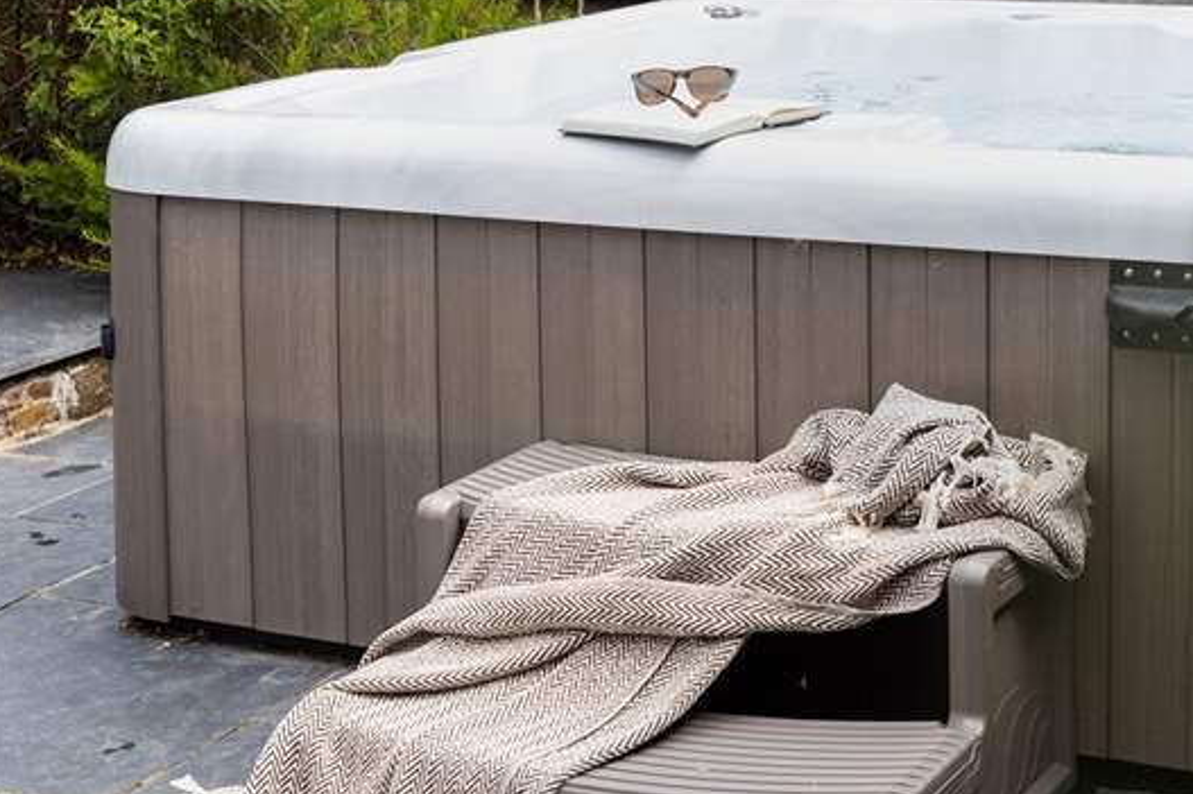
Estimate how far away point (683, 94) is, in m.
2.760
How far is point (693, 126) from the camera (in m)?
2.656
